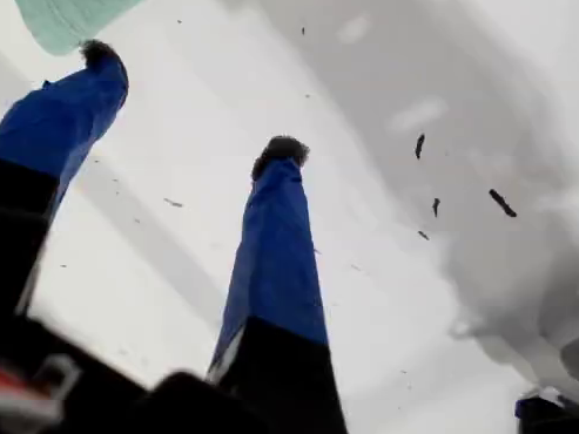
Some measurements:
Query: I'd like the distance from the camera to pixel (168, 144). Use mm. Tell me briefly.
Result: From the viewpoint of this photo, pixel (168, 144) is 263 millimetres away.
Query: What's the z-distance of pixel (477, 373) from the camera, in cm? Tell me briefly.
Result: From where the picture was taken, pixel (477, 373) is about 30.2 centimetres away.
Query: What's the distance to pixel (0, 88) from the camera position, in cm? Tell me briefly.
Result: The estimated depth of pixel (0, 88) from the camera is 26.9 centimetres.
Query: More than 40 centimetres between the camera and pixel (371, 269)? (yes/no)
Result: no
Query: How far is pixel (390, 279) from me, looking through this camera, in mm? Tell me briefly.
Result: Pixel (390, 279) has a depth from the camera of 278 millimetres.
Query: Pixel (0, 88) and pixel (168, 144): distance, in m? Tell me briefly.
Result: Straight-line distance, pixel (0, 88) to pixel (168, 144): 0.088 metres.
